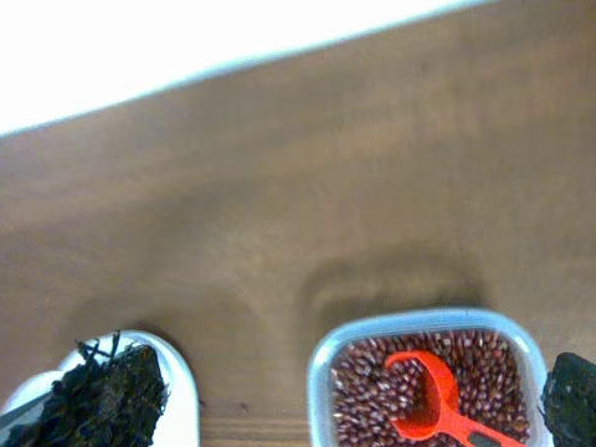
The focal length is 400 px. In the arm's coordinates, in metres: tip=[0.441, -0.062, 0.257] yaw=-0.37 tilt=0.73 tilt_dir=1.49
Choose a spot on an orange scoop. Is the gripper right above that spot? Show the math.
Orange scoop: at (435, 417)
Spot straight below the gripper: (433, 344)
Gap right in the picture ≈ 0.000 m
Gap up in the picture ≈ -0.048 m
Picture right, in the arm's axes = (cos(yaw), sin(yaw)) = (cos(-0.37), sin(-0.37)) = (0.932, -0.362)
Picture up, in the arm's axes = (-sin(yaw), cos(yaw)) = (0.362, 0.932)
Move = gap right · picture right + gap up · picture up = 0.000 · (0.932, -0.362) + (-0.048) · (0.362, 0.932) = (-0.017, -0.045) m
New position = tip + move = (0.441, -0.062) + (-0.017, -0.045) = (0.424, -0.107) m
Length of the move = √((-0.017)² + (-0.045)²) = 0.048 m
Lined up (within 0.02 m)? 0.048 ≥ 0.02, so no
